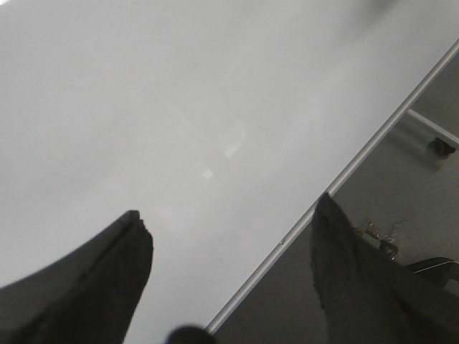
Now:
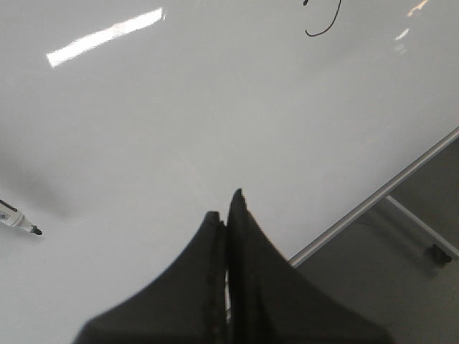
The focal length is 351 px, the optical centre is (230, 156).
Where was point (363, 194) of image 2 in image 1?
[375, 126]
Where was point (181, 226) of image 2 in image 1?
[182, 216]
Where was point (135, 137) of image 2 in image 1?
[103, 137]
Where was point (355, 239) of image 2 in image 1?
hidden
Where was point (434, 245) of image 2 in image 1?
[436, 138]
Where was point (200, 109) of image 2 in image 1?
[174, 82]
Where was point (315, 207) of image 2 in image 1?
[324, 155]
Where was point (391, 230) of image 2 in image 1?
[393, 130]
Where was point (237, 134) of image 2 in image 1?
[225, 100]
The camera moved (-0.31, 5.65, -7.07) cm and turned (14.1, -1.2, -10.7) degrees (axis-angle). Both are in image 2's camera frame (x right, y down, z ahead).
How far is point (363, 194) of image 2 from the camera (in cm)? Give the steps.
Same point in image 1: (375, 126)
Lens distortion: small
Without the rotation = (375, 126) rotated by (-14.1, 1.2, 10.7) degrees = (381, 242)
Disparity in y = 242 − 194 = 48 px
Pixels from centre = 242 − 156 = 86 px
Depth = (focal length × move down − pixels from centre × move ahead) / disparity = (351 × 5.65 − 86 × (-7.07)) / 48 = (1983.15 − (-608.02)) / 48 = 2591.17 / 48 = 54.0 cm
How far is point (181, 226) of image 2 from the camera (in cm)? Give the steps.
Same point in image 1: (182, 216)
Lens distortion: small
Without the rotation = (182, 216) rotated by (-14.1, 1.2, 10.7) degrees = (167, 300)
Disparity in y = 300 − 226 = 74 px
Pixels from centre = 300 − 156 = 144 px
Depth = (focal length × move down − pixels from centre × move ahead) / disparity = (351 × 5.65 − 144 × (-7.07)) / 74 = (1983.15 − (-1018.08)) / 74 = 3001.23 / 74 = 40.6 cm
